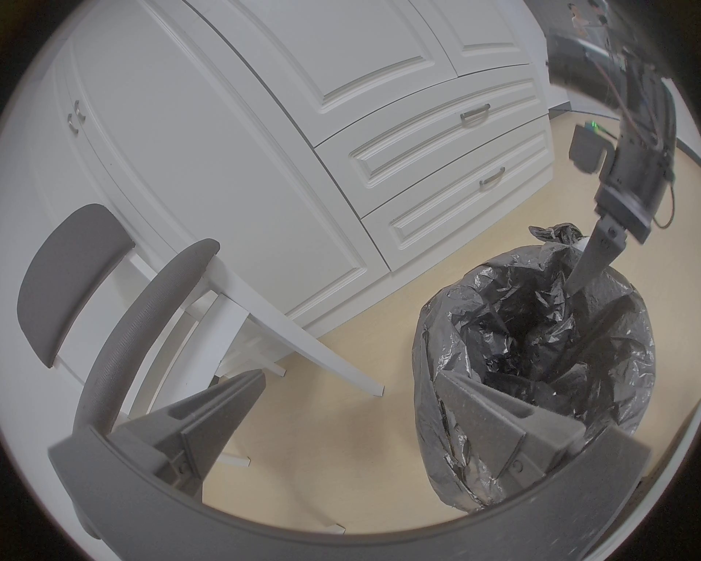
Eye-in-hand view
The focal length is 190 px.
quick q: the point at [452, 257] under 1 metre from the cam? Yes or no? Answer: Yes.
What's farther from the viewpoint: the point at [262, 122] or the point at [233, 232]? Answer: Farther: the point at [233, 232]
How far is the point at [365, 446] from where the picture was taken? (in metres) No need to be exact. Answer: It's 0.32 metres away.
the depth at the point at [433, 268]? (in metres) No need to be exact. Answer: I'd estimate 0.55 metres.
